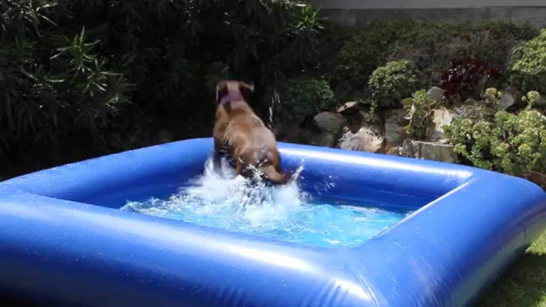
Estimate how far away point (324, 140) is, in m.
7.770
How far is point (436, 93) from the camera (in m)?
7.281
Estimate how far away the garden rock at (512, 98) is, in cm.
693.8
